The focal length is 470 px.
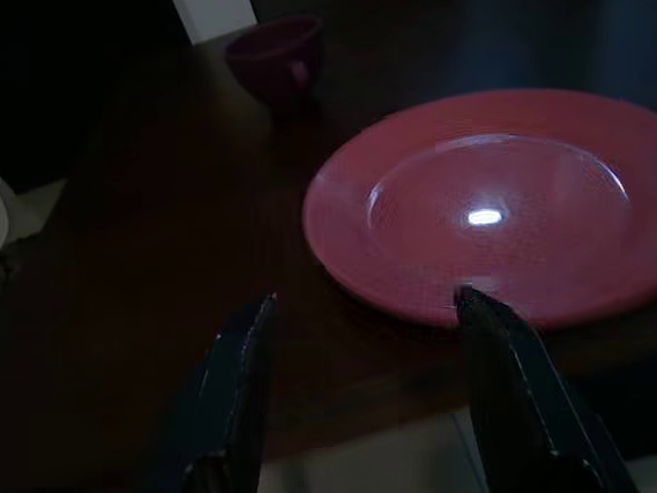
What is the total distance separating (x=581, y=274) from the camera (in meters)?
0.217

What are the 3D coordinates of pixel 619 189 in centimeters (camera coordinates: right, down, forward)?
(15.8, -3.1, 25.4)

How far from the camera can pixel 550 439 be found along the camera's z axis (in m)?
0.066

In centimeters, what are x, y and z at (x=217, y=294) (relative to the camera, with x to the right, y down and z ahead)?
(-6.7, 2.9, 28.5)

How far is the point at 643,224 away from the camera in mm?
227

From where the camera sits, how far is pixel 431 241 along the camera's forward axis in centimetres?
26.3

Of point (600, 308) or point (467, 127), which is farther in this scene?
point (467, 127)

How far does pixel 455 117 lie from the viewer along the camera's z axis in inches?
13.22

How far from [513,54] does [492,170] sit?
211 mm

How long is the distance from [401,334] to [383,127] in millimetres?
171

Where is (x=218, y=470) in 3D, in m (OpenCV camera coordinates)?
(-0.015, 0.031, 0.064)

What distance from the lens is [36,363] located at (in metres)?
0.287

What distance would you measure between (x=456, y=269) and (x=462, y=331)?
139 mm

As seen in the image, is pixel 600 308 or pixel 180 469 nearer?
pixel 180 469

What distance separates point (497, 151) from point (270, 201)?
16.2 centimetres

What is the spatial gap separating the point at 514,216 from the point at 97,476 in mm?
251

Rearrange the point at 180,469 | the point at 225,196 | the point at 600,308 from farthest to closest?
the point at 225,196
the point at 600,308
the point at 180,469

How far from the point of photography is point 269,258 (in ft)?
0.975

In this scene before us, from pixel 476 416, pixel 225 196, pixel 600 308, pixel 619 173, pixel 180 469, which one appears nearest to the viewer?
pixel 180 469

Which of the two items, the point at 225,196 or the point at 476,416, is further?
the point at 225,196

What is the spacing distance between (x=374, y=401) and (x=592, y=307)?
10.1cm

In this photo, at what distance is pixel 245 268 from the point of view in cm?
29.6

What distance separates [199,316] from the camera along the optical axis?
0.276 metres
